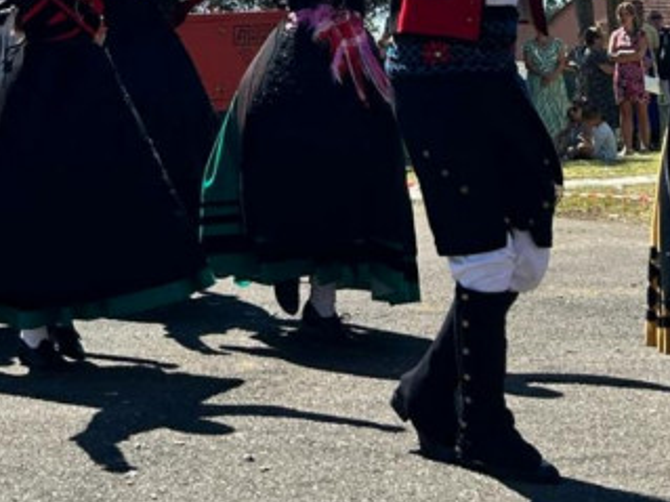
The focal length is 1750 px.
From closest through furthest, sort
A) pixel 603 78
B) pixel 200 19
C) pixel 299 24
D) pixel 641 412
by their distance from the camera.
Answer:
pixel 641 412
pixel 299 24
pixel 200 19
pixel 603 78

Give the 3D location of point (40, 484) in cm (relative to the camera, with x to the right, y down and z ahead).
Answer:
(-82, 65, 484)

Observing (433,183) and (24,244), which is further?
(24,244)

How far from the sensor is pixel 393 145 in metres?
7.30

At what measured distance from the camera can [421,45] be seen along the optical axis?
503 cm

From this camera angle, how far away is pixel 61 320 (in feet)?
21.9

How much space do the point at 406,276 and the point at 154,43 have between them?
1.94m

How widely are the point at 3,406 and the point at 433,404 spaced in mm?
1659

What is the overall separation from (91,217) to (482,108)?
2183 mm

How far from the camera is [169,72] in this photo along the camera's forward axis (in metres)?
8.35

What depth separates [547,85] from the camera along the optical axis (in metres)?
19.4

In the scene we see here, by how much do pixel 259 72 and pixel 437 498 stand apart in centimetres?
322

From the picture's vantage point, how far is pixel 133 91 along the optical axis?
8209 mm

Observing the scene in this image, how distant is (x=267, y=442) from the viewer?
17.6 feet

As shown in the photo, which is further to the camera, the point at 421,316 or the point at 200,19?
the point at 200,19

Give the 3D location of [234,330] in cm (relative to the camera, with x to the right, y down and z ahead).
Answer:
(-45, 36, 787)

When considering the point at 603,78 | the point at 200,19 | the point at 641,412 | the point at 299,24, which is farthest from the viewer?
the point at 603,78

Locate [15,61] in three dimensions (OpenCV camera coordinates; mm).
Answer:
(-1258, -745, 6819)

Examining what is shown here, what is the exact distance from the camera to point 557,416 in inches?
228

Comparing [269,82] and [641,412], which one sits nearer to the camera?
[641,412]

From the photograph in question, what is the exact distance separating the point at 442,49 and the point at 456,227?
512 millimetres

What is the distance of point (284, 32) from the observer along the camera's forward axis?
7489 mm

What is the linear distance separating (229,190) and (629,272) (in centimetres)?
288
